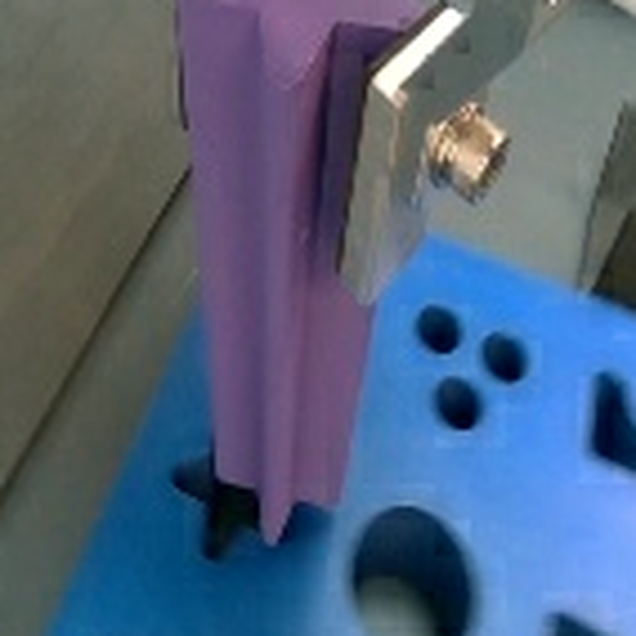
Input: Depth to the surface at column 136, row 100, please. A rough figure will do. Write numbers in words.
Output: fourteen inches
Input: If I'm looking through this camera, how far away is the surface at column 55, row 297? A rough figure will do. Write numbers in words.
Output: twelve inches
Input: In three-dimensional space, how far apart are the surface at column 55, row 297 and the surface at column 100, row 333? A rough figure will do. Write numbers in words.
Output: one inch
